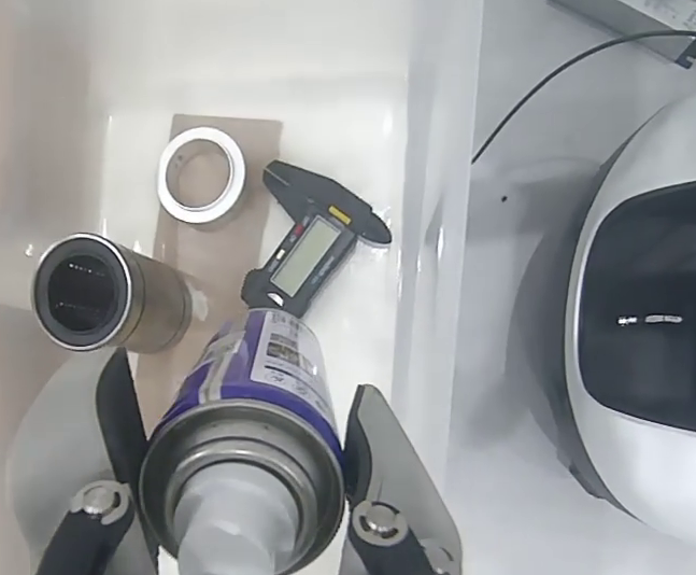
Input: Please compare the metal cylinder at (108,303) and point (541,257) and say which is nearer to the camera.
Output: metal cylinder at (108,303)
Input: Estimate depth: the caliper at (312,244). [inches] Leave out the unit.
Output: 10.5
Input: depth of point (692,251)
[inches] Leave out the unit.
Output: 29.7
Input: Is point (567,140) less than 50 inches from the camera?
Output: yes
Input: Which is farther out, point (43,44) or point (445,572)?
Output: point (43,44)
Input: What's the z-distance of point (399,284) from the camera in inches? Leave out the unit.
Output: 10.9
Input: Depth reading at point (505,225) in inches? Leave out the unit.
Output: 39.4
